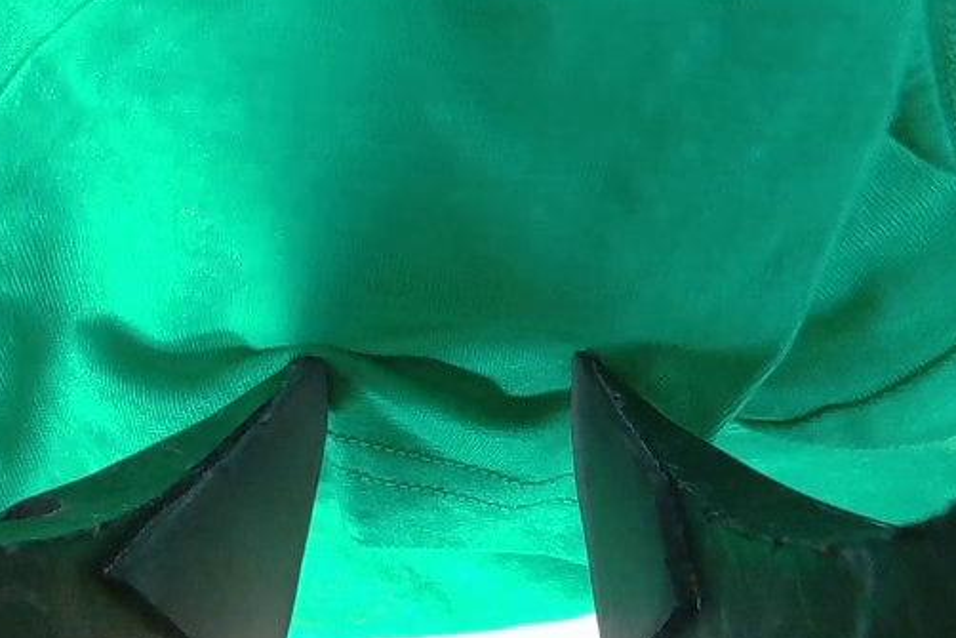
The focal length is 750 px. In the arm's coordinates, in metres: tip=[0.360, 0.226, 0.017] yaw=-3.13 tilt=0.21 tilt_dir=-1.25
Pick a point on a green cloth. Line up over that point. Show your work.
Green cloth: pixel (438, 111)
Where the gripper would land: (445, 372)
Gap right in the picture: about 0.000 m
Gap up in the picture: about 0.055 m
Picture right, in the arm's axes = (cos(yaw), sin(yaw)) = (cos(-3.13), sin(-3.13)) = (-1.000, -0.012)
Picture up, in the arm's axes = (-sin(yaw), cos(yaw)) = (0.012, -1.000)
Move = gap right * picture right + gap up * picture up = 0.000 * (-1.000, -0.012) + 0.055 * (0.012, -1.000) = (0.001, -0.055) m
New position = tip + move = (0.360, 0.226) + (0.001, -0.055) = (0.361, 0.171) m
Length of the move = sqrt(0.001^2 + (-0.055)^2) = 0.055 m
Lined up before the move (within 0.02 m)? 0.055 >= 0.02, so no
